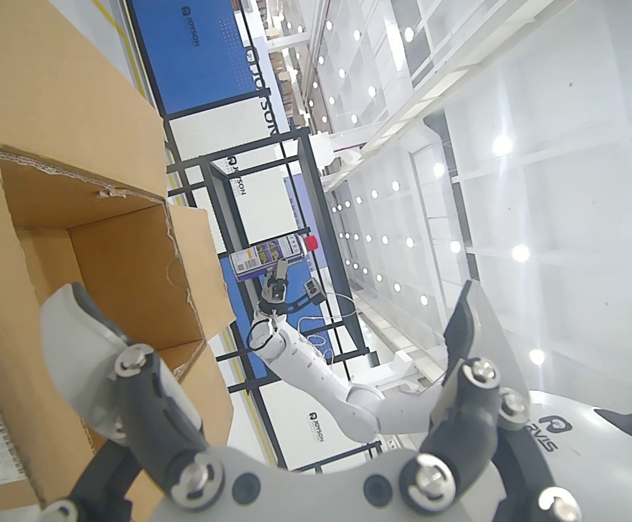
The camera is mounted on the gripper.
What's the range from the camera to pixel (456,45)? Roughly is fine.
Somewhere near 155 in.
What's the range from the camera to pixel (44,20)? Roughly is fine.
Somewhere near 8 in.
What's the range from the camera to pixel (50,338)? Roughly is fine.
Somewhere near 3 in.
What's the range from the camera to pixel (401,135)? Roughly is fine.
Somewhere near 221 in.
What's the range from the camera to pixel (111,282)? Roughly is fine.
Somewhere near 18 in.
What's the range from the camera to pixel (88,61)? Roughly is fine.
Somewhere near 11 in.
